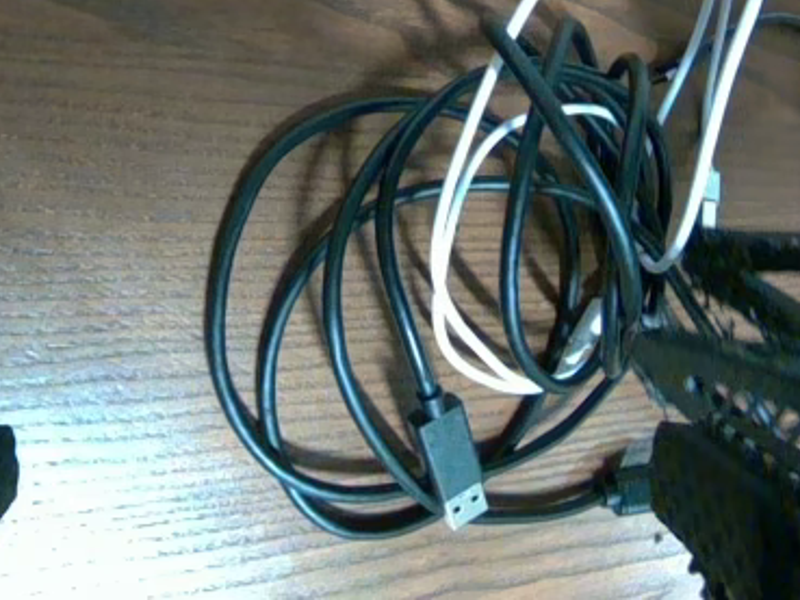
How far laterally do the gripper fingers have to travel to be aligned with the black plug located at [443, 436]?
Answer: Right 1.2 inches
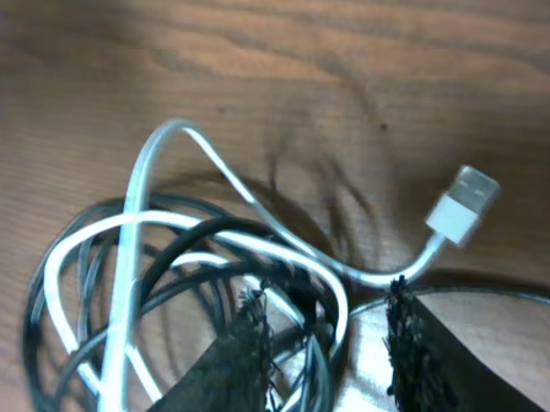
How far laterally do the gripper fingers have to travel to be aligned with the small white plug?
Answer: Right 2.2 inches
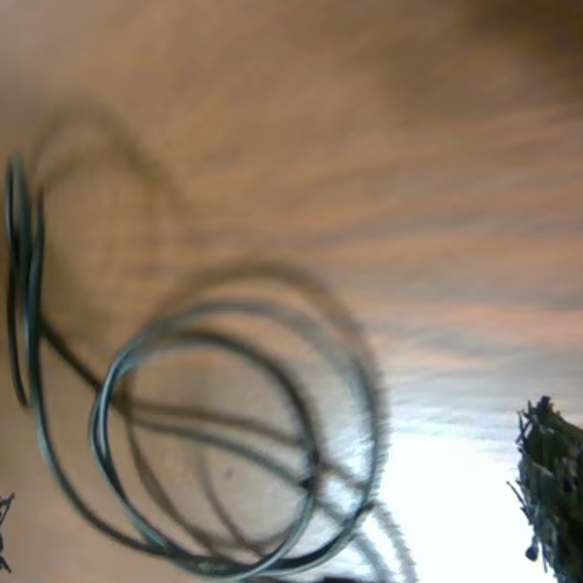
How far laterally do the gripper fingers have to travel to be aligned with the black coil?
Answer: Left 1.3 inches
